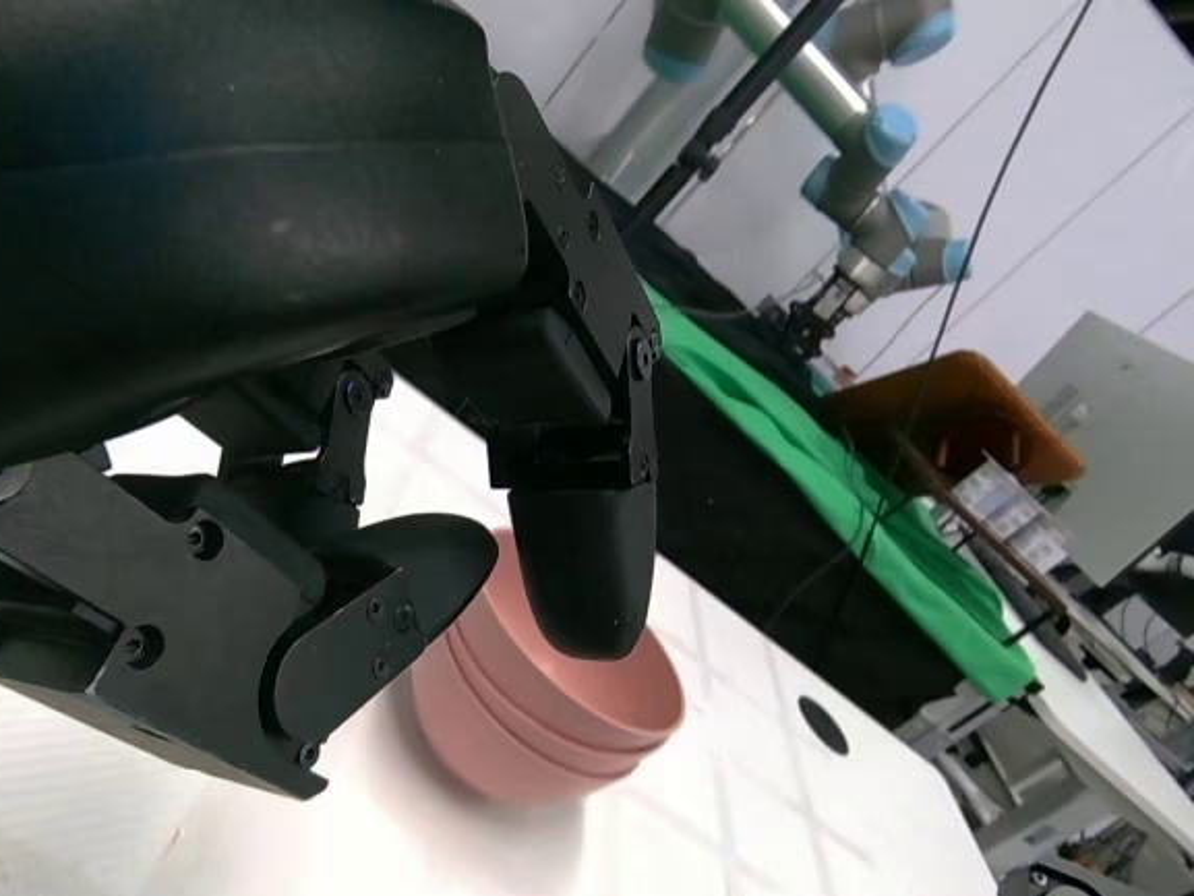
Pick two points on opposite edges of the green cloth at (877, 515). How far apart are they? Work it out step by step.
Real span ≈ 61.7 cm
Endpoints: (701, 329), (1034, 680)
Span in the image = √((1034 - 701)² + (680 - 329)²) = 484 px
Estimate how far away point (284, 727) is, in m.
0.10
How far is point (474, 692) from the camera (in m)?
0.33
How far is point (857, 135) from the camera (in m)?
1.17
